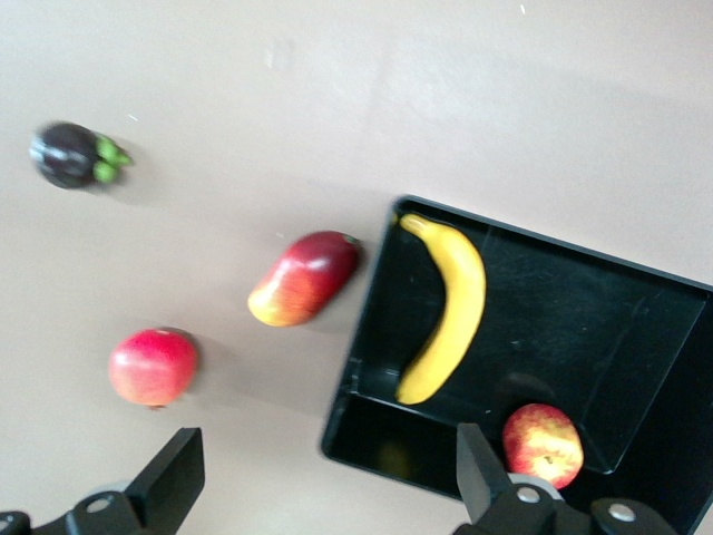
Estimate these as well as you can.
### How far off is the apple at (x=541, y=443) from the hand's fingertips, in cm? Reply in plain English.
Measured from the fingertips, the apple at (x=541, y=443) is 30.1 cm away.

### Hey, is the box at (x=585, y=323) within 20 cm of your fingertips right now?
No.

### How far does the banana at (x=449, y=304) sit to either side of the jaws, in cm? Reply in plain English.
The side offset from the fingertips to the banana at (x=449, y=304) works out to 9.2 cm to the right.

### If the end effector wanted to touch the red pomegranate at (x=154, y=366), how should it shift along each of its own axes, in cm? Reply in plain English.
The fingertips will meet the red pomegranate at (x=154, y=366) after a gripper-frame move of 19.4 cm to the left, 5.3 cm down and 25.7 cm forward.

